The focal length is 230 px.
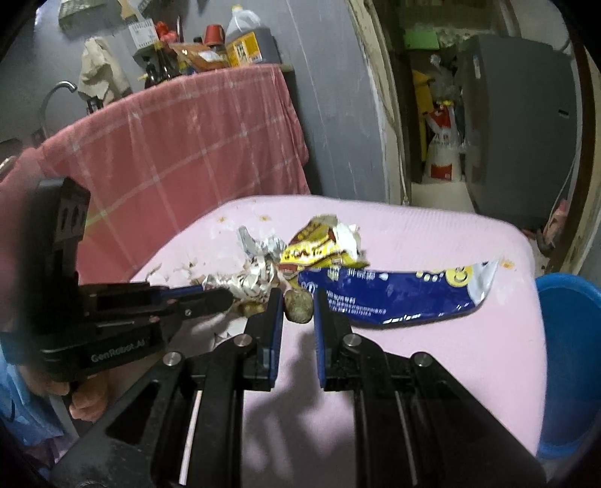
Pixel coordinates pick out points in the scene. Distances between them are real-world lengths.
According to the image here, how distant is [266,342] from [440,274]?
132 millimetres

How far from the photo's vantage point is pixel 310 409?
102 millimetres

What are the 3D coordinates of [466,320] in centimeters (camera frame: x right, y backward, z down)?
(11.0, -11.3, 5.4)

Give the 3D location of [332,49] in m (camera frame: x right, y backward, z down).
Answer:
(0.092, -0.431, -0.476)

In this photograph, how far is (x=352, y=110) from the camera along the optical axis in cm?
52.6

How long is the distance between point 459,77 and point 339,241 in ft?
4.501

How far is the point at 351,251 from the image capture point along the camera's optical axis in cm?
16.8

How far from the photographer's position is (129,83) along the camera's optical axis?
54.3cm

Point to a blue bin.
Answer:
(567, 360)

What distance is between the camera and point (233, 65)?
501 millimetres

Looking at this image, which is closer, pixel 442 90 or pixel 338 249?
pixel 338 249

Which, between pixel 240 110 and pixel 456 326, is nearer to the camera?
pixel 456 326

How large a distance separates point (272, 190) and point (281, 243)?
1.014 ft

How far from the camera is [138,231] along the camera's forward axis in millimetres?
296

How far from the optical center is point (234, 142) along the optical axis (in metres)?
0.412

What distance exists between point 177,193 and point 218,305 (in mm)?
265

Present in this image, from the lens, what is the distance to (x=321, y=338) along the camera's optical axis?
8.1cm

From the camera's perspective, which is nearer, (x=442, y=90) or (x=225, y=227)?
(x=225, y=227)
